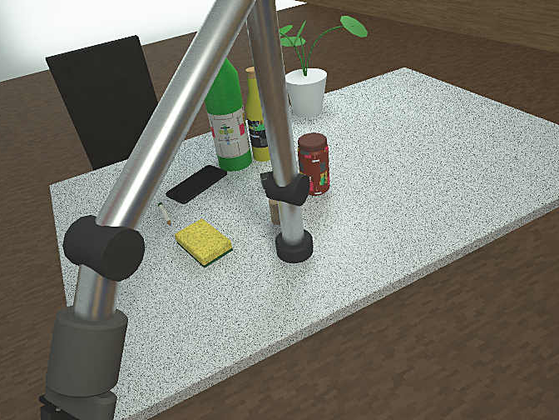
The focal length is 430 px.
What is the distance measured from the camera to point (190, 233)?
2.847 feet

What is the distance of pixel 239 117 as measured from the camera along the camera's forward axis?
1017 millimetres

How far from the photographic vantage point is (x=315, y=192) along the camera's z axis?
95.5 cm

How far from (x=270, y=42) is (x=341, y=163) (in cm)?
53.7

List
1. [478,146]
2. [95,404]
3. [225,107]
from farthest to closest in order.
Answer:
[478,146] > [225,107] > [95,404]

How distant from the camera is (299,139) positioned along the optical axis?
91.6 centimetres

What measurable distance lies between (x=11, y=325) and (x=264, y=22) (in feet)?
5.88

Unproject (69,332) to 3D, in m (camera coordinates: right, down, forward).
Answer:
(-0.199, 0.115, 0.401)

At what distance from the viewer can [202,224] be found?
88.7cm

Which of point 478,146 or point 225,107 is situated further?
point 478,146

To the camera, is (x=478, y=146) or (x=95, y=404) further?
(x=478, y=146)

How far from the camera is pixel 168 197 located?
102.1cm

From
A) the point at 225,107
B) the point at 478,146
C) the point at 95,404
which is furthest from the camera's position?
the point at 478,146

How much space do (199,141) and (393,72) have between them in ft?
2.38

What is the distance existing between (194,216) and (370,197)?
39.1 cm

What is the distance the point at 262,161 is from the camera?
43.68 inches

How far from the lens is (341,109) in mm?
1300

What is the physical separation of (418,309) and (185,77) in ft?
4.63

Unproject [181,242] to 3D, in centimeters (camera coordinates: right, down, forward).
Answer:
(-19.7, 6.6, 85.8)

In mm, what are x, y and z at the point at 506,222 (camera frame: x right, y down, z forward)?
(434, 23, 836)

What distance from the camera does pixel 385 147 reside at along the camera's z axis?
1098mm

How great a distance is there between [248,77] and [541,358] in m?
1.28
